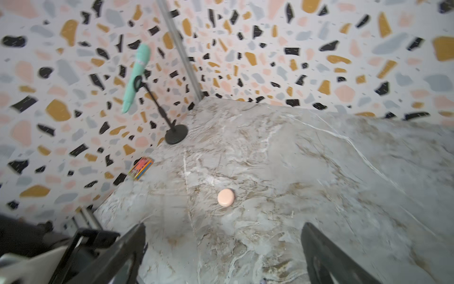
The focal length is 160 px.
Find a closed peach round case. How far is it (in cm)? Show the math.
Position in the image: (226, 197)
Edges: (217, 197), (235, 197)
Size in pixels = 235 - 217 = 18 px
Actual size ~ 5.2 cm
Depth = focal length * actual size / size in pixels = 160 * 5.2 / 18 = 46.2 cm
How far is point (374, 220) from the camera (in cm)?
34.4
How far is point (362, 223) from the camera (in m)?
0.347
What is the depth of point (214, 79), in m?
0.838
